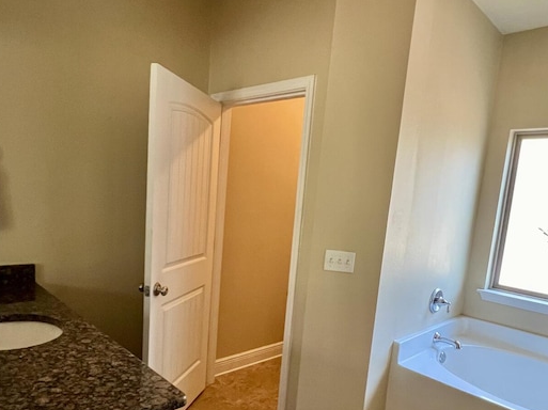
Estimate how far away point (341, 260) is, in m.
1.993
